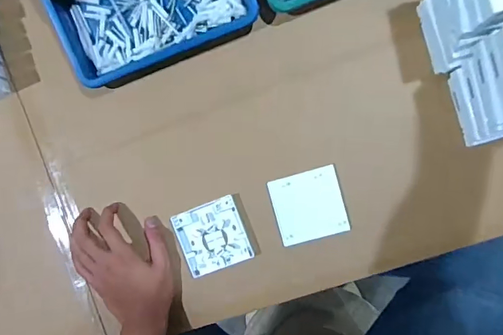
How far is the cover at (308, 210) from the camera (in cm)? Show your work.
Edge pixels: (274, 215), (343, 196)
Actual size ≈ 9.2 cm
Size in pixels = √((343 - 274)² + (215 - 196)²) = 72 px
Focal length ≈ 430 px
Depth = focal length × actual size / size in pixels = 430 × 9.2 / 72 = 54.9 cm
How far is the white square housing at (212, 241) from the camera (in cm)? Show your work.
Edge pixels: (180, 249), (245, 224)
Actual size ≈ 9.1 cm
Size in pixels = √((245 - 180)² + (249 - 224)²) = 70 px
Depth = focal length × actual size / size in pixels = 430 × 9.1 / 70 = 55.9 cm
